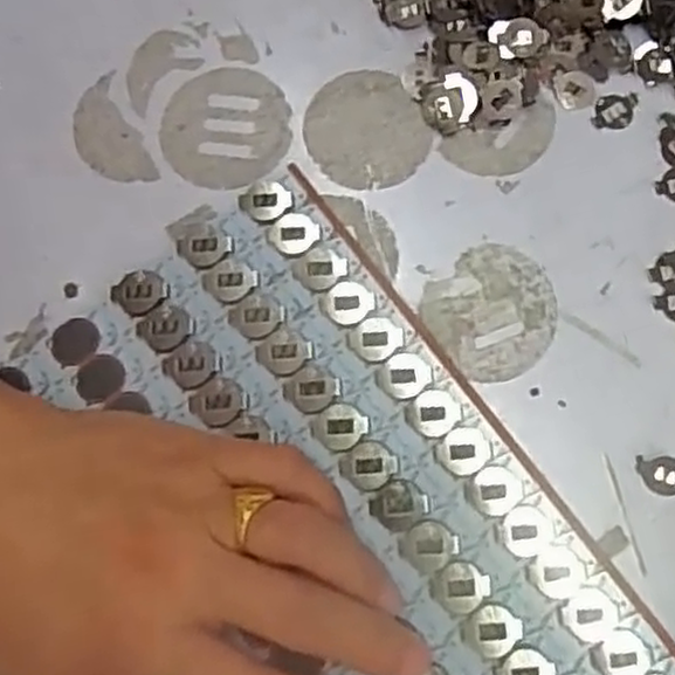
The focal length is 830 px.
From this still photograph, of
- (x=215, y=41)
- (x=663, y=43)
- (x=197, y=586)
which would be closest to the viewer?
(x=197, y=586)

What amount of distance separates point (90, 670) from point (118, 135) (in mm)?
200

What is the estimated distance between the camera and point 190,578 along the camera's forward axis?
0.29 metres

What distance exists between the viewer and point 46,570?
0.29m

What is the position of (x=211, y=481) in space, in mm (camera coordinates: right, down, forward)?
(-39, 46, 303)

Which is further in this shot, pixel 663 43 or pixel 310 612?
pixel 663 43

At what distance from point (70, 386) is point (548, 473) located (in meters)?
0.18

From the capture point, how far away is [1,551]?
294 mm

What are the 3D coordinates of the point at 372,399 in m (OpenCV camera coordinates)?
(0.016, 0.022, 0.330)

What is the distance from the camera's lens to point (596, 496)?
12.48 inches

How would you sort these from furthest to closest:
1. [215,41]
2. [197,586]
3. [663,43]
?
[215,41], [663,43], [197,586]

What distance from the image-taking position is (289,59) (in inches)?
14.19

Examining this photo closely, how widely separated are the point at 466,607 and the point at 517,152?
0.584 ft

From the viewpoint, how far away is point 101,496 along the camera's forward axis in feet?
0.98

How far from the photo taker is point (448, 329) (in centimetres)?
33.3

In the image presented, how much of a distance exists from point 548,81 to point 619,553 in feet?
0.63

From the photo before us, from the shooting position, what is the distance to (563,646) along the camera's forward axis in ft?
1.01

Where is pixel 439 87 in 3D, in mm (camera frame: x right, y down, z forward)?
(43, -105, 339)

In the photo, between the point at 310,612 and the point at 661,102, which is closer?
the point at 310,612

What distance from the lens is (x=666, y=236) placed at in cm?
32.5

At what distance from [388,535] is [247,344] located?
3.54 inches

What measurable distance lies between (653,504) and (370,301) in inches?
5.27

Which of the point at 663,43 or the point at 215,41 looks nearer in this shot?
the point at 663,43
